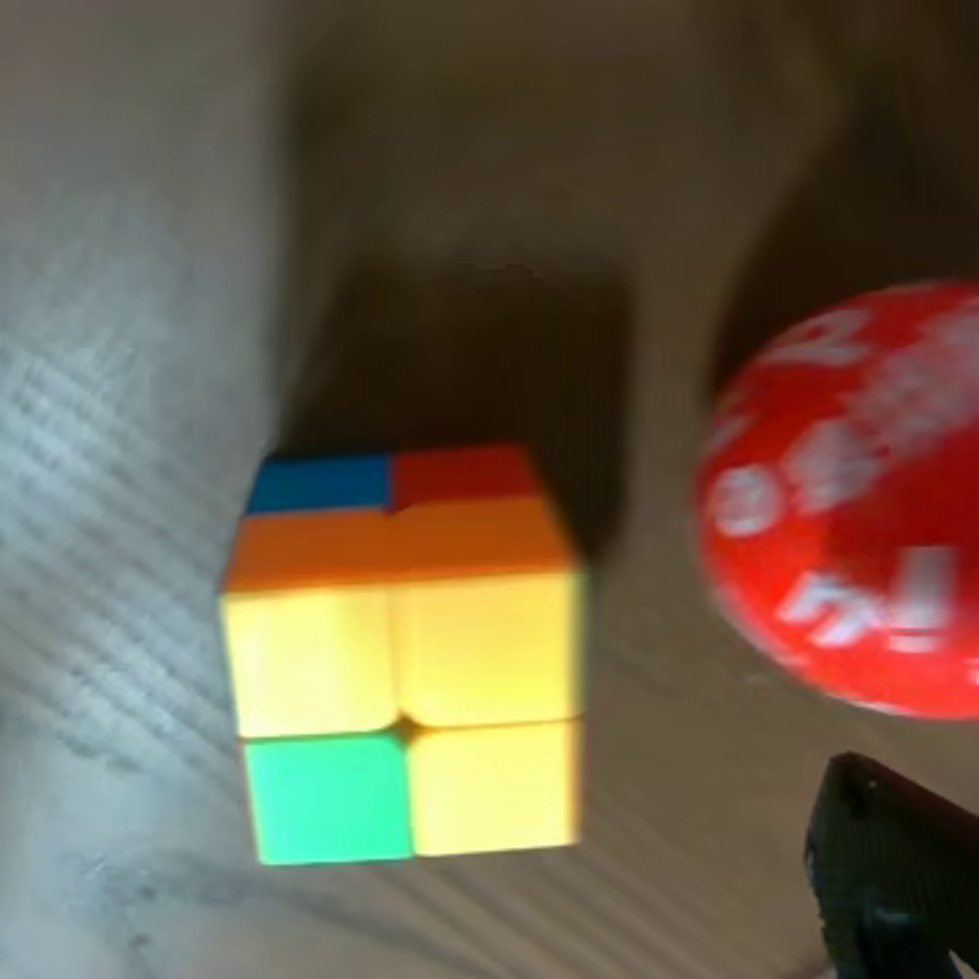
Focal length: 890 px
In the image, the sideways direction toward the red numbered ball for the gripper is right.
Compared with the red numbered ball, the block seen at (327,784) sits to the left in the photo.
Toward the block seen at (327,784), the multicolour cube seen at (406,575) must move in the image in this vertical direction: down.
The red numbered ball lies, in relation to the multicolour cube seen at (406,575), on the right side of it in the image.
The red numbered ball is the target; the vertical direction the block seen at (327,784) needs to travel in the image is up.
